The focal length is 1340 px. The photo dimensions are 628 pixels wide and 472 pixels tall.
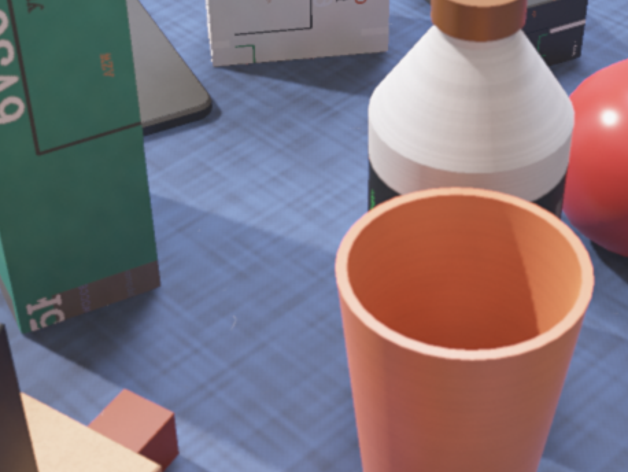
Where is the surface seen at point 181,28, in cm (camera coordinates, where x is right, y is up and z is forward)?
(-7.1, 11.1, 71.2)

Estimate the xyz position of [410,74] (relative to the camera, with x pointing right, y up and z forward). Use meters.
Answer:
(0.031, 0.053, 0.439)

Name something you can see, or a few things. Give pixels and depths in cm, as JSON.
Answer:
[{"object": "cup", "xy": [457, 405], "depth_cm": 38.1}, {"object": "box", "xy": [32, 80], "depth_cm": 46.9}]

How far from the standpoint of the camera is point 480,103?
16.80 inches

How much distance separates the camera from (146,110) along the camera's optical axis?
0.641 m

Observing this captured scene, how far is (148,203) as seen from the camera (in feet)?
1.730

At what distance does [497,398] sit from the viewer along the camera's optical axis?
38.0cm

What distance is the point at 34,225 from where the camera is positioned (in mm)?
507

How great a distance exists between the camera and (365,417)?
1.356 ft

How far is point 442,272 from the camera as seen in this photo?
43.7cm

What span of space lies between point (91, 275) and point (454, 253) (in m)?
0.170

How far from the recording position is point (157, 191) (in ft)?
1.990
